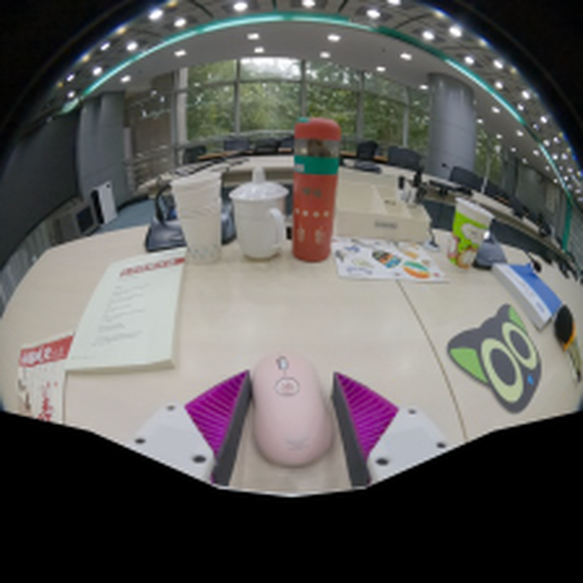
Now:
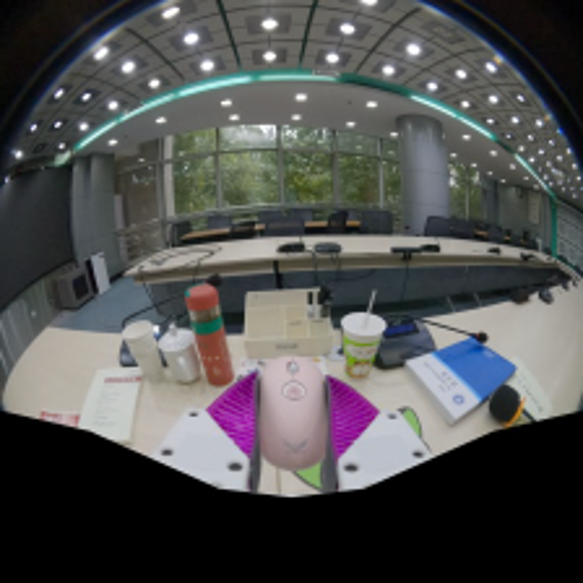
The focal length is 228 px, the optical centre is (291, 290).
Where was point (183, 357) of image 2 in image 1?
[278, 209]
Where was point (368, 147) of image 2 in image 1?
[394, 93]
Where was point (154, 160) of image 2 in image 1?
[169, 90]
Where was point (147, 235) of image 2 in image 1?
[156, 162]
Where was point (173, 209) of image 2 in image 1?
[185, 136]
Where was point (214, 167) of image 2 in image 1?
[232, 96]
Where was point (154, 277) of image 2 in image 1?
hidden
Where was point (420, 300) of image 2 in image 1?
hidden
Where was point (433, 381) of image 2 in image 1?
[520, 286]
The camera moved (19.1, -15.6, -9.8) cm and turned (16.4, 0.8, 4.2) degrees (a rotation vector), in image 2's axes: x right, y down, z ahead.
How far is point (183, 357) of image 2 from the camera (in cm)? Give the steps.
Same point in image 1: (278, 209)
Lens distortion: too large to triangulate
Depth: about 42.0 cm
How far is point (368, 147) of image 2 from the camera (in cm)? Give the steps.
Same point in image 1: (394, 93)
Lens distortion: too large to triangulate
Depth: about 471.2 cm
